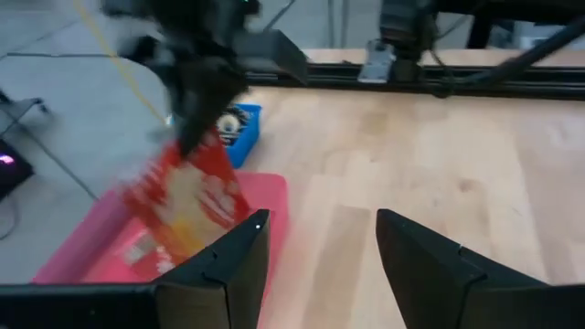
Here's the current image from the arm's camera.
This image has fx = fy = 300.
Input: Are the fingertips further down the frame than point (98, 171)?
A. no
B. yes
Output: B
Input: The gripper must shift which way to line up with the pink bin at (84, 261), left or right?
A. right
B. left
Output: B
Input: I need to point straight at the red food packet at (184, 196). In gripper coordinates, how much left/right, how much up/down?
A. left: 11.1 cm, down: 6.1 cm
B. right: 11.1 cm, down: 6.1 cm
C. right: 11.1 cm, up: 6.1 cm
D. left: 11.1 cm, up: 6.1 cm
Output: A
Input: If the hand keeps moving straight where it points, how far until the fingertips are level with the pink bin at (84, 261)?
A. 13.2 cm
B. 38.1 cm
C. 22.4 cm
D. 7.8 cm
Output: C
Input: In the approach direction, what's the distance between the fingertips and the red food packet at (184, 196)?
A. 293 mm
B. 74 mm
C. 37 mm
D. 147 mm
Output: D
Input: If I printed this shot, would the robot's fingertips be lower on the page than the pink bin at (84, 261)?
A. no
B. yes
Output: A
